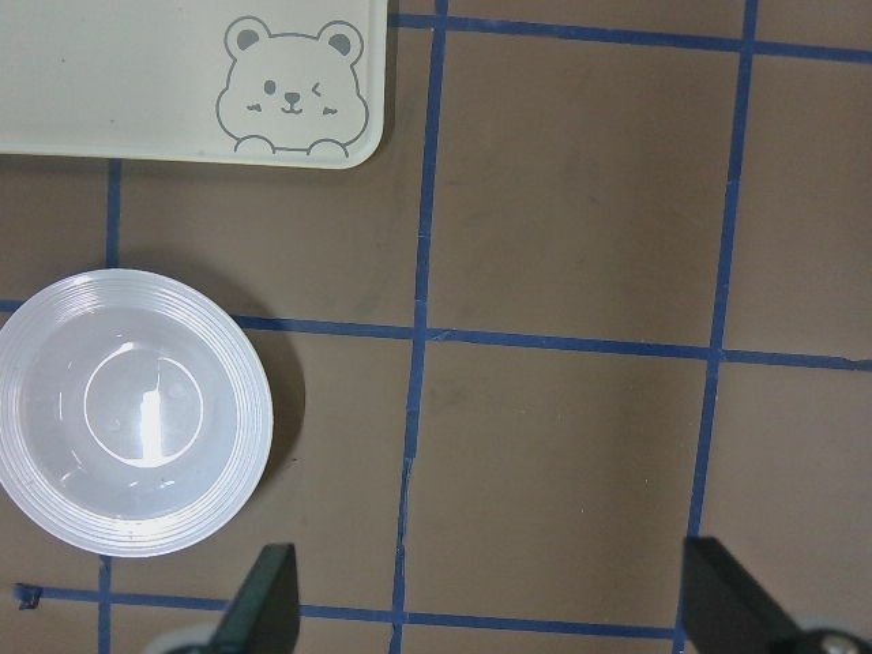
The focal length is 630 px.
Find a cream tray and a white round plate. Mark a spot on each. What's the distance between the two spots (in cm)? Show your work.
Cream tray: pixel (138, 82), depth: about 48.4 cm
White round plate: pixel (130, 413), depth: about 50.7 cm
Offset in the image plane: about 25.7 cm
Depth offset = 50.7 - 48.4 = 2.3 cm
Distance = sqrt(offset in the image plane^2 + depth offset^2) = sqrt(25.7^2 + 2.3^2) = 25.8 cm
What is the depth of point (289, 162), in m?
0.490
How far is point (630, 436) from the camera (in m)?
0.517
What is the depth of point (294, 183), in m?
0.494
